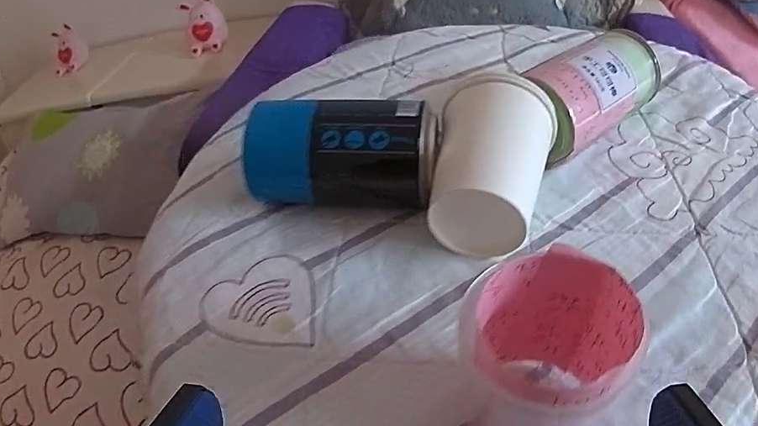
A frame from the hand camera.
The pink-and-green can at (x=600, y=86) stays where it is. Does the nightstand at (x=108, y=77) need to be moved left or right to reach it?
right
To reach the pink plastic cup at (x=550, y=350), which vertical direction in the picture must the white paper cup at (x=495, y=165) travel?
down
Would a robot that picked up the nightstand at (x=108, y=77) and carried it to the white paper cup at (x=495, y=165) need to move it farther from the camera or closer to the camera?
closer
The pink-and-green can at (x=600, y=86) doesn't move. Which direction in the frame, up or down, does the white paper cup at (x=495, y=165) have to travel to reach it?
up
To move the pink plastic cup at (x=550, y=350) onto the spot where the nightstand at (x=108, y=77) is, which way and how far in camera left/right, up/down and forward/back? (in mm) No need to be exact.
left: 934, up: 491 and forward: 954
